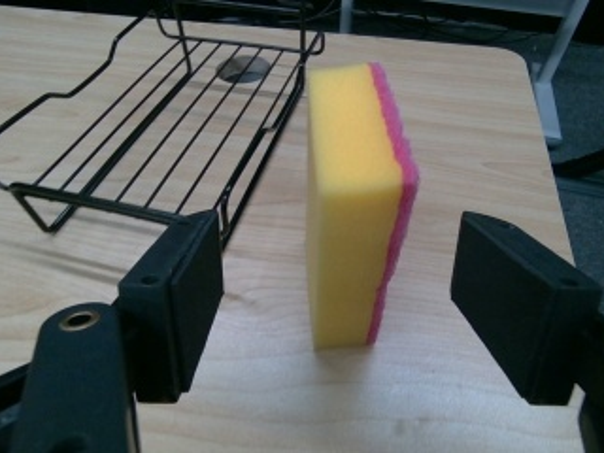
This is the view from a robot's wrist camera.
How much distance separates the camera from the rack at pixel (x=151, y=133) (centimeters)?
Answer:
Around 31.5 centimetres.
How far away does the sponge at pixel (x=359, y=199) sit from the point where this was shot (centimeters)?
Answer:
Maybe 12.1 centimetres.
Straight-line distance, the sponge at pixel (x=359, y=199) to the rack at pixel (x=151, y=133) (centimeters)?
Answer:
24.3 centimetres
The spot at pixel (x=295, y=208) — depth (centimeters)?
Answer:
Close to 26.0 centimetres.
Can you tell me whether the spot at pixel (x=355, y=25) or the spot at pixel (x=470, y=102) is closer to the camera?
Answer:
The spot at pixel (x=470, y=102) sits closer.
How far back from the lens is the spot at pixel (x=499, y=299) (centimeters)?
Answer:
The spot at pixel (x=499, y=299) sits about 8.4 centimetres away.
